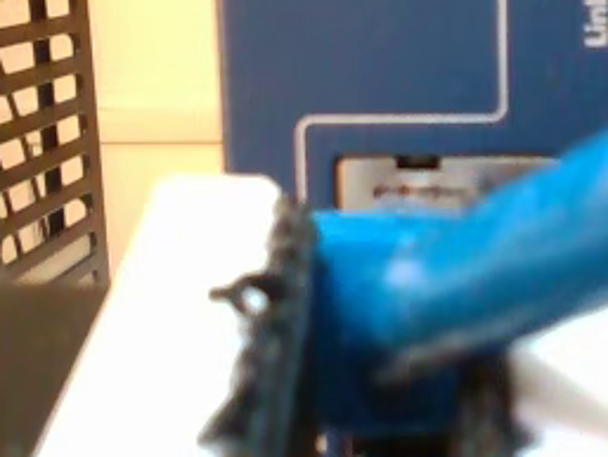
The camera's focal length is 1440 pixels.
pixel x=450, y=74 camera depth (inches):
4.2
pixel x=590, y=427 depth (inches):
3.0
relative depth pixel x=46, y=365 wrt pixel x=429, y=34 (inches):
-0.9
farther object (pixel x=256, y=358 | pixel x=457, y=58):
pixel x=457, y=58
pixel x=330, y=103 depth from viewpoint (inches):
4.3
